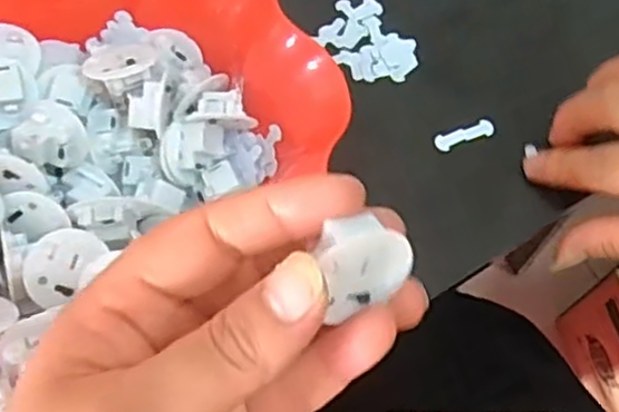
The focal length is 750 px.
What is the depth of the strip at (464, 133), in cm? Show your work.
Edges: (434, 146), (494, 125)
True size: about 3.2 cm
Size in the image = sqrt((494 - 434)^2 + (146 - 125)^2) = 64 px
Distance from the camera = focal length * true size / size in the image = 750 * 3.2 / 64 = 37.5 cm
